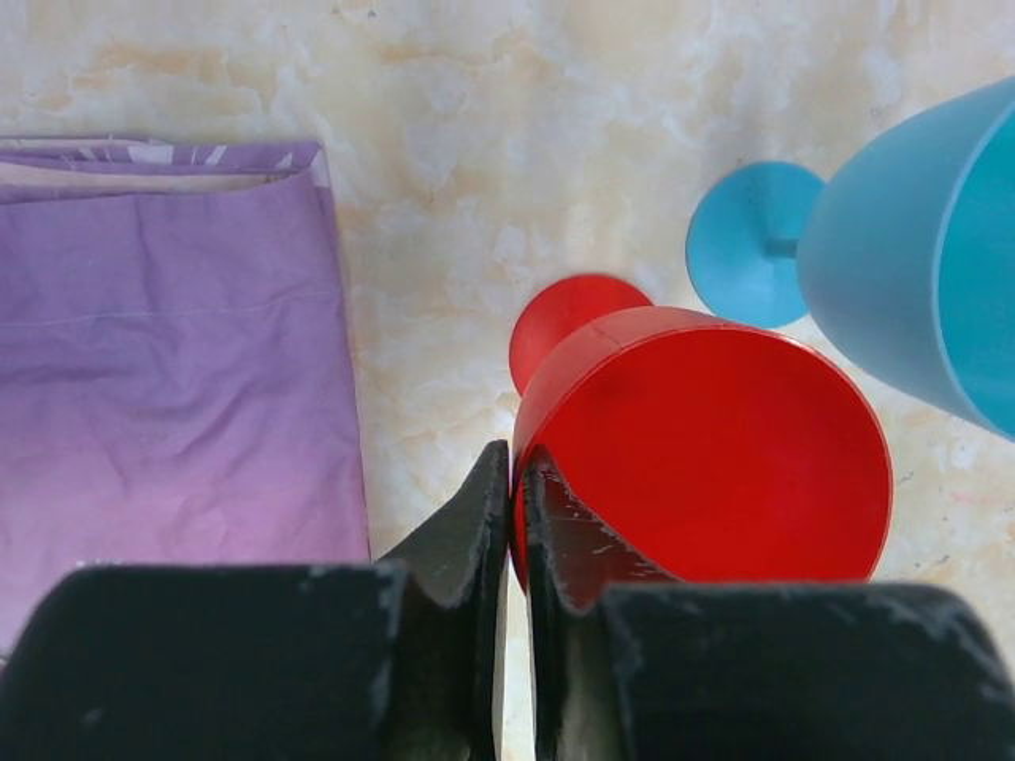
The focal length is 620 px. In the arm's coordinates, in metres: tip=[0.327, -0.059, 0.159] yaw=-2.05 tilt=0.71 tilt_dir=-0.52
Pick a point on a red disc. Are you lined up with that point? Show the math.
Red disc: at (573, 302)
Spot straight below the gripper: (513, 375)
Gap right in the picture ≈ 0.026 m
Gap up in the picture ≈ 0.034 m
Picture right, in the arm's axes = (cos(yaw), sin(yaw)) = (cos(-2.05), sin(-2.05)) = (-0.461, -0.887)
Picture up, in the arm's axes = (-sin(yaw), cos(yaw)) = (0.887, -0.461)
Move = gap right · picture right + gap up · picture up = 0.026 · (-0.461, -0.887) + 0.034 · (0.887, -0.461) = (0.018, -0.039) m
Goal = tip + move = (0.327, -0.059) + (0.018, -0.039) = (0.345, -0.098) m
Length of the move = √(0.018² + (-0.039)²) = 0.043 m
Lined up (within 0.02 m)? 0.043 ≥ 0.02, so no
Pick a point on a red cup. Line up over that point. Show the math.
Red cup: at (727, 451)
Spot straight below the gripper: (513, 375)
Gap right in the picture ≈ 0.059 m
Gap up in the picture ≈ -0.004 m
Picture right, in the arm's axes = (cos(yaw), sin(yaw)) = (cos(-2.05), sin(-2.05)) = (-0.461, -0.887)
Picture up, in the arm's axes = (-sin(yaw), cos(yaw)) = (0.887, -0.461)
Move = gap right · picture right + gap up · picture up = 0.059 · (-0.461, -0.887) + (-0.004) · (0.887, -0.461) = (-0.031, -0.050) m
Goal = tip + move = (0.327, -0.059) + (-0.031, -0.050) = (0.296, -0.109) m
Length of the move = √((-0.031)² + (-0.050)²) = 0.059 m
Lined up already (within 0.02 m)? 0.059 ≥ 0.02, so no
